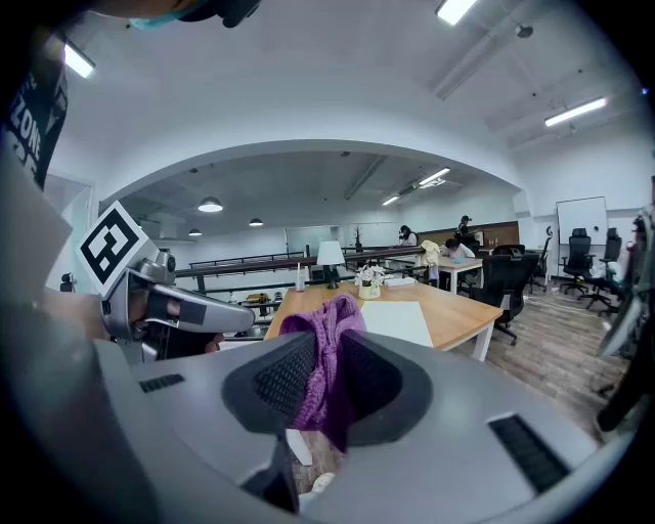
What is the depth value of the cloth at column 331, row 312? around 10.8 cm
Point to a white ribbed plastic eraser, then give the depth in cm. not in the image
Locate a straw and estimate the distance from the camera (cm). not in frame
